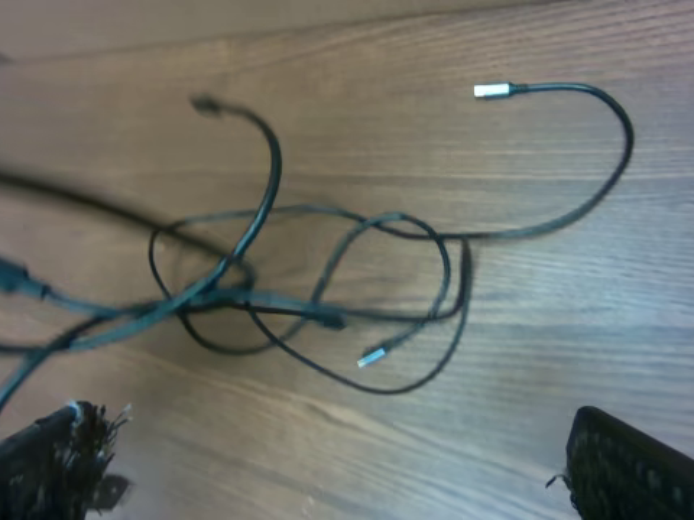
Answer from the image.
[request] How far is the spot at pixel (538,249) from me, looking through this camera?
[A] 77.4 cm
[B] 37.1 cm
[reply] B
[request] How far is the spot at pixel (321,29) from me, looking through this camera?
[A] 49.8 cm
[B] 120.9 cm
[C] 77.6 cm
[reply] A
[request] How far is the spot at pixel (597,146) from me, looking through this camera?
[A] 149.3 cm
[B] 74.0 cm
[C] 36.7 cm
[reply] C
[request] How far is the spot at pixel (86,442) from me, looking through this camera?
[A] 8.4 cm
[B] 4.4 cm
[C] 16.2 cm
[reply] A
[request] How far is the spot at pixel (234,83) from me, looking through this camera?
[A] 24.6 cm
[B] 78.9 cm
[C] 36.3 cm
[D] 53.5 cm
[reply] D
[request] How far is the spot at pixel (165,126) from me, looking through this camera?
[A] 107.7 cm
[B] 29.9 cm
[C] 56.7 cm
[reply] C
